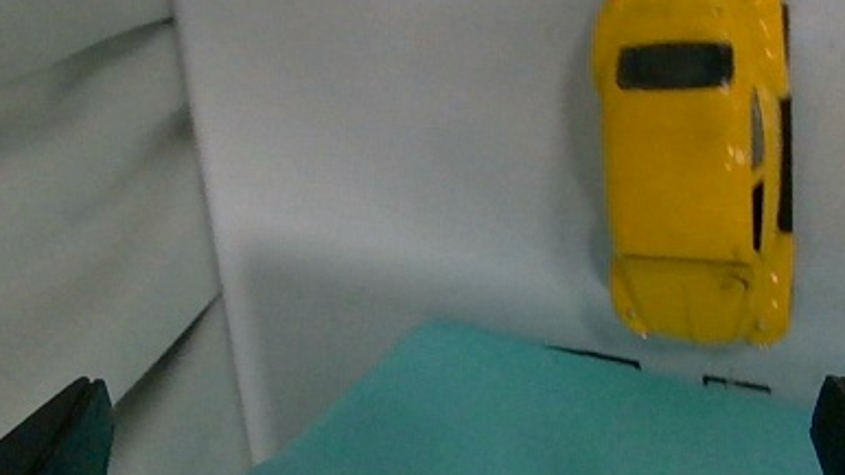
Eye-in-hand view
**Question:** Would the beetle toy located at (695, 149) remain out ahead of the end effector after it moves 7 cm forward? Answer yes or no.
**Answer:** Yes.

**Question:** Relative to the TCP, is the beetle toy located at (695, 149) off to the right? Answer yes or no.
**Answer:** Yes.

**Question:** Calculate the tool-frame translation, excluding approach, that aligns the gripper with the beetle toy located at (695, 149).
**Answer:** Right 6.7 cm, down 2.2 cm.

